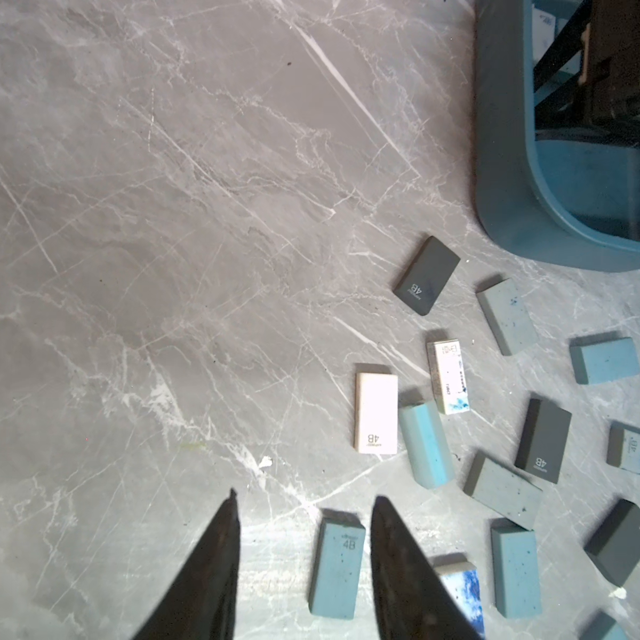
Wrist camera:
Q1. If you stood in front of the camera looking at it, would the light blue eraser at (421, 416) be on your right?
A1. No.

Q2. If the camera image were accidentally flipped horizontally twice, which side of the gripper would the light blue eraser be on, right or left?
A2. Right.

